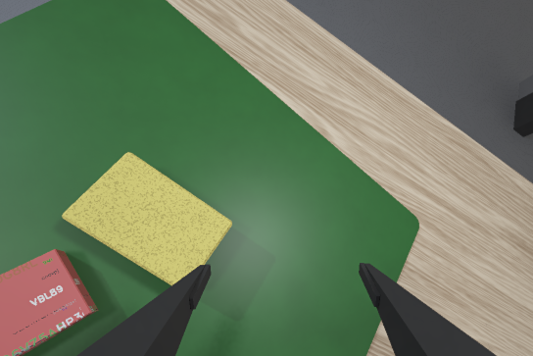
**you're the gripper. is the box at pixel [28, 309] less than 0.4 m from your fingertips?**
Yes

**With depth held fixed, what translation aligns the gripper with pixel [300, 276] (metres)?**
0.016 m right and 0.093 m down to line up with pixel [300, 276].

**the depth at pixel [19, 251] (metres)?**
Depth: 0.233 m.

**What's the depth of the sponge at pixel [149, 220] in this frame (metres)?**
It's roughly 0.241 m from the lens.

